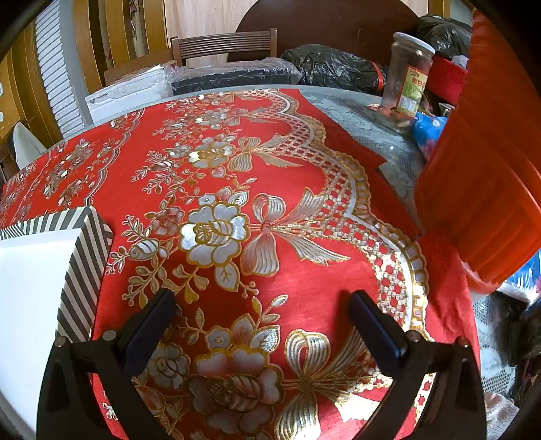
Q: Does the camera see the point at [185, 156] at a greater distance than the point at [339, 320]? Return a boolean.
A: True
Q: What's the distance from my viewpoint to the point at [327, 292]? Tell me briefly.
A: It's 11.5 centimetres away.
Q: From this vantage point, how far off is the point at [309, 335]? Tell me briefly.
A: Around 10.1 centimetres.
